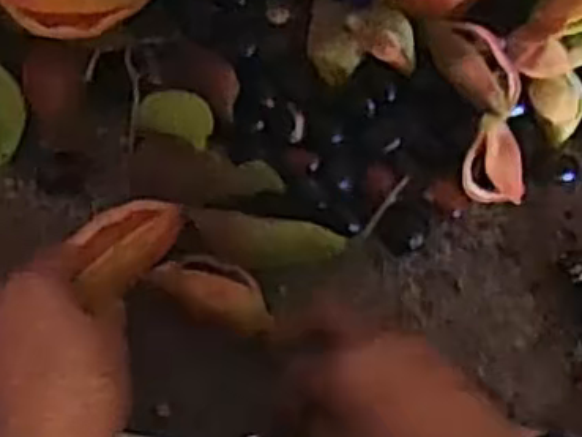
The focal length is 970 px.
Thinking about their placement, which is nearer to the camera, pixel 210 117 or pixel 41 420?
pixel 41 420

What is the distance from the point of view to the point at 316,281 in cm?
51.7

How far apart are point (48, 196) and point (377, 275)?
0.18 meters

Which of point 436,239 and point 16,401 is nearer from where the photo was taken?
point 16,401

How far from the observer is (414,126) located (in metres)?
0.52

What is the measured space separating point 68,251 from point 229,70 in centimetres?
12.4

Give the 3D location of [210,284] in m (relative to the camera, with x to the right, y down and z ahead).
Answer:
(-0.040, 0.033, 0.486)

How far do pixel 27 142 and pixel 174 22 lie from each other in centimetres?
9.8

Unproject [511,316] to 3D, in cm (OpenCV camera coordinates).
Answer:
(12.0, 5.3, 53.2)

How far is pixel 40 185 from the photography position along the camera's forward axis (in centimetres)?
50.2

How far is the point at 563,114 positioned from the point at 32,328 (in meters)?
0.30

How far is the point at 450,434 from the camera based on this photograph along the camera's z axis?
41.8 cm

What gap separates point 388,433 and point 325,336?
0.07 m

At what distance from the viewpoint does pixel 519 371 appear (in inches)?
21.16

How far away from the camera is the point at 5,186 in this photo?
0.51 meters

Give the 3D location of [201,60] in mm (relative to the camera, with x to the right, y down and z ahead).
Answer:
(-46, -81, 503)

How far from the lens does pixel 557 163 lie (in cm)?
52.9

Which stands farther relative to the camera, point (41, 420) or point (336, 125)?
point (336, 125)

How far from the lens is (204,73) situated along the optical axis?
19.71 inches

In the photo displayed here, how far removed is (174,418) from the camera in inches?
19.63
